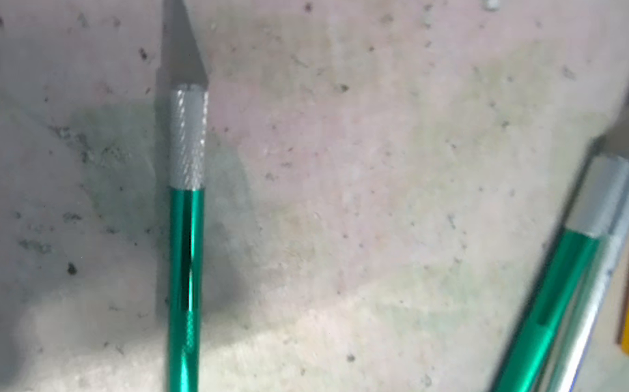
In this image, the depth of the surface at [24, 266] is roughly 3.3 in.
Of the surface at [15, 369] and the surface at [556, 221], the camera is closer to the surface at [15, 369].
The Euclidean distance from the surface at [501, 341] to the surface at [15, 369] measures 5.4 in.
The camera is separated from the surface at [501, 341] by 6.2 in.
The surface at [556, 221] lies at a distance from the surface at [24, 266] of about 5.6 in.
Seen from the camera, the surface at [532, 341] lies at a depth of 6.1 in.
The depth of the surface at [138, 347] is 4.0 in.
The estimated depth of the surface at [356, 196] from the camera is 4.7 in.
